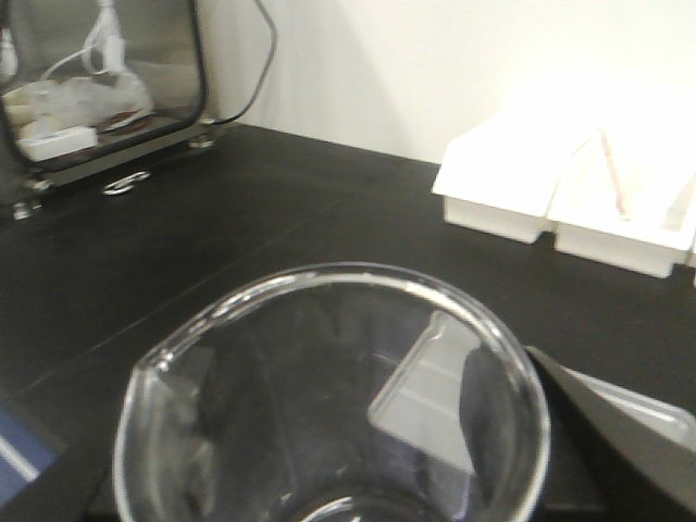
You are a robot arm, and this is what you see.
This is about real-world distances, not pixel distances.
Measure how far the spot at pixel (536, 310) and the spot at pixel (387, 168) are from each other.
47.0 cm
Depth of the tray at (653, 404) from the viewer?
46.8 cm
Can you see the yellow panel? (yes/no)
no
